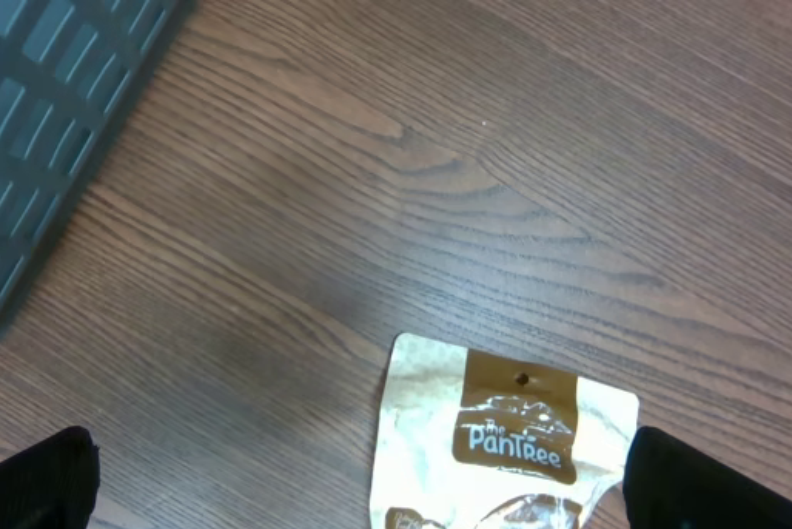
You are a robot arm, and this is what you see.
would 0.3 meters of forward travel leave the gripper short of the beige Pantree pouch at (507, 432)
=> Nope.
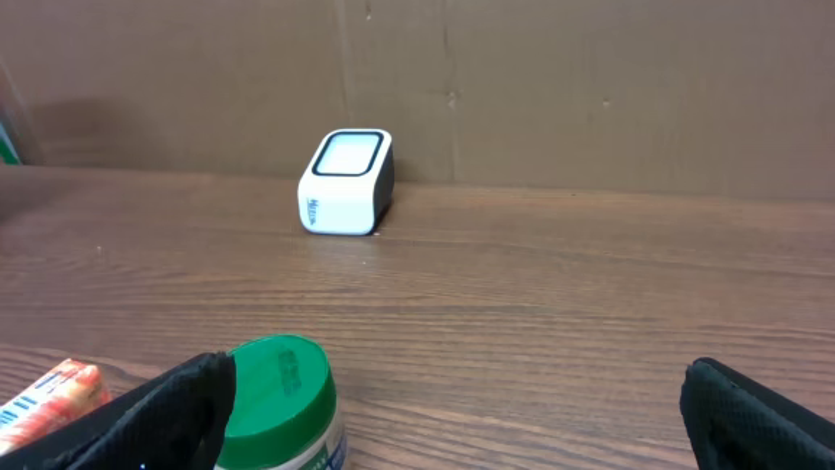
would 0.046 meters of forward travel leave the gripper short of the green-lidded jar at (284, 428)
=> Yep.
